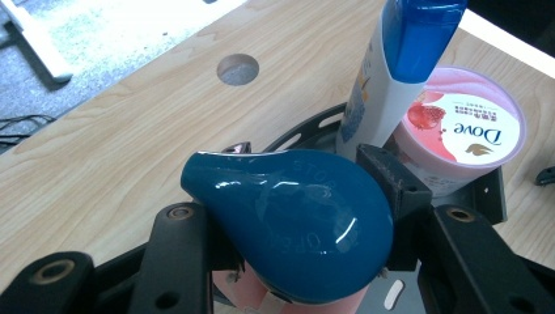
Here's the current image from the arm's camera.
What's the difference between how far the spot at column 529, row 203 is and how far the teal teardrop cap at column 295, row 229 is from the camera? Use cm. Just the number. 19.0
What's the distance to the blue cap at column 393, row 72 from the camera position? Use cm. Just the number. 15.4
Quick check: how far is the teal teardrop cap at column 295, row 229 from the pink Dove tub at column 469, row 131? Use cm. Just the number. 20.1
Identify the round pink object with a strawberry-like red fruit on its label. It is a pink Dove tub.
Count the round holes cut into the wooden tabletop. One
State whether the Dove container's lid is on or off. On
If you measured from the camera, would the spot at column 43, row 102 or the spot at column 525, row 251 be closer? spot at column 525, row 251
